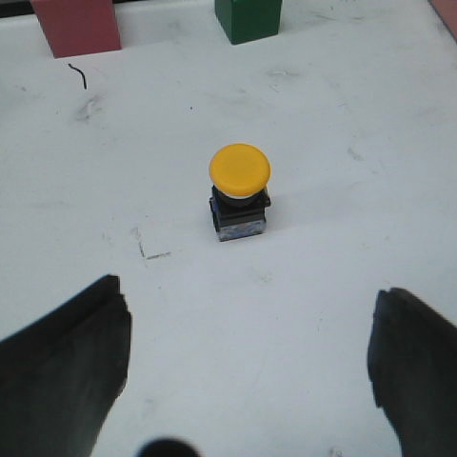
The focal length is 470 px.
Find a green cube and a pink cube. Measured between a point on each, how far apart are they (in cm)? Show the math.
Green cube: pixel (248, 18), depth ≈ 42.4 cm
Pink cube: pixel (76, 24), depth ≈ 39.6 cm
Offset in the image plane ≈ 14.4 cm
Depth offset = 42.4 - 39.6 = 2.8 cm
Total distance = √(offset in the image plane² + depth offset²) = √(14.4² + 2.8²) = 14.7 cm
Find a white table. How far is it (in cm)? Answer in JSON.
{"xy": [356, 247], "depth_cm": 34.9}
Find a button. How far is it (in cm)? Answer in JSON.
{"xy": [240, 191], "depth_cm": 28.3}
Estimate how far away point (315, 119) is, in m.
0.407
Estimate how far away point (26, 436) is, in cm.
7.5
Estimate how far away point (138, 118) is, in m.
0.394
